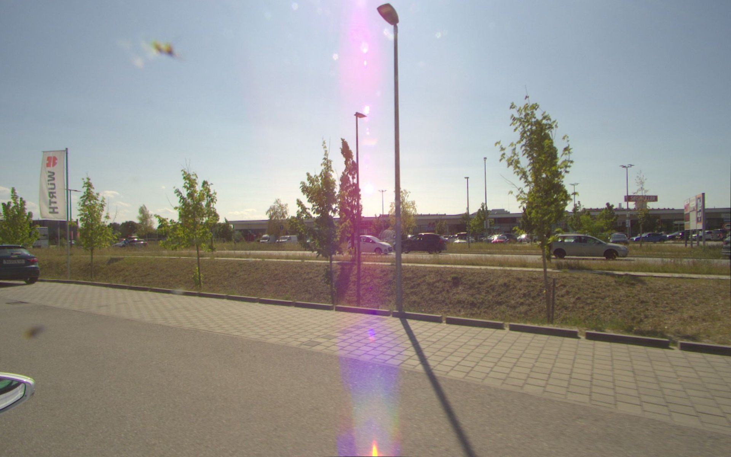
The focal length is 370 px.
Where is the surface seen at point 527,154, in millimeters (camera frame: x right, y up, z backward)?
(4489, 2163, -10405)

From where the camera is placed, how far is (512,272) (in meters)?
14.0

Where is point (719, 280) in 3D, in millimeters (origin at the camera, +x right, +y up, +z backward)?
(10507, -1274, -11122)

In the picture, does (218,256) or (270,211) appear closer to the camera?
(218,256)

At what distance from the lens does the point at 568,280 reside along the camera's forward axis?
1267 centimetres

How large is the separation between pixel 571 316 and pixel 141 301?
11.9 meters

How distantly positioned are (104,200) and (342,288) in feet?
48.5

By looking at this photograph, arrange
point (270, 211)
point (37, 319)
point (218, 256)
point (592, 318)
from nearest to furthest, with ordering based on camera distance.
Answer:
point (37, 319), point (592, 318), point (218, 256), point (270, 211)

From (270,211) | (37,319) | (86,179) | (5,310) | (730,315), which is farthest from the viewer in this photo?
(270,211)

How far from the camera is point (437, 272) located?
1537 cm

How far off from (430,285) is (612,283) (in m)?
6.04

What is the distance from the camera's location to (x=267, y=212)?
167 feet

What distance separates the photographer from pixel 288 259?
23556mm

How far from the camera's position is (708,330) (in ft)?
26.3

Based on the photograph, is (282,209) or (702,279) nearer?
(702,279)

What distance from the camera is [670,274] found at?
565 inches

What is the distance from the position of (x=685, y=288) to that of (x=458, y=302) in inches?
253

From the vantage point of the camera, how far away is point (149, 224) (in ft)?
193

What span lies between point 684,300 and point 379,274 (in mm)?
10223

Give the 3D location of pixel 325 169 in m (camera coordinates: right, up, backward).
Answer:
(-1.48, 2.32, -13.74)

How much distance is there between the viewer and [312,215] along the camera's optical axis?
13.5 metres

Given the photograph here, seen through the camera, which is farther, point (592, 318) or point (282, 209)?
point (282, 209)

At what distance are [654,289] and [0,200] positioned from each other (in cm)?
3540
